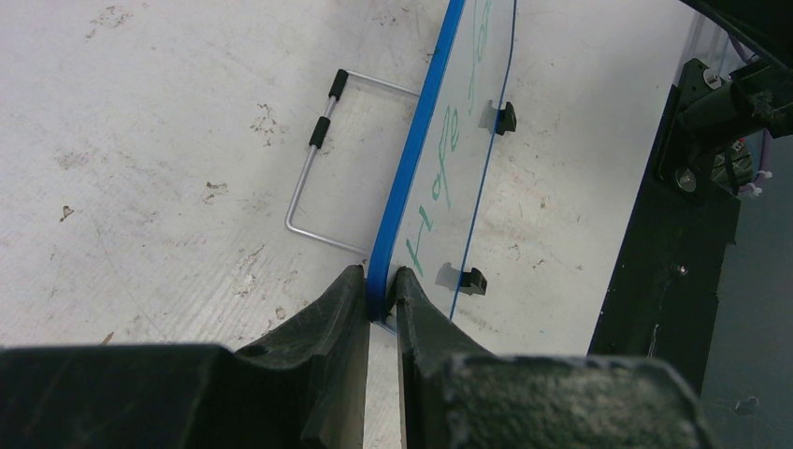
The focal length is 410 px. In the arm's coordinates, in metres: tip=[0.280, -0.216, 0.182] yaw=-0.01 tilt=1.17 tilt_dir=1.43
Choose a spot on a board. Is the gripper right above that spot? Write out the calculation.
Board: pixel (422, 240)
Spot straight below the gripper: (320, 307)
Gap right in the image ≈ 0.019 m
Gap up in the image ≈ 0.015 m
Image right, in the arm's axes = (cos(yaw), sin(yaw)) = (cos(-0.01), sin(-0.01)) = (1.000, -0.010)
Image up, in the arm's axes = (-sin(yaw), cos(yaw)) = (0.010, 1.000)
Move = gap right × image right + gap up × image up = 0.019 × (1.000, -0.010) + 0.015 × (0.010, 1.000) = (0.019, 0.015) m
New position = tip + move = (0.280, -0.216) + (0.019, 0.015) = (0.299, -0.201) m
Distance to move = √(0.019² + 0.015²) = 0.024 m
Lined up (within 0.02 m)? 0.024 ≥ 0.02, so no
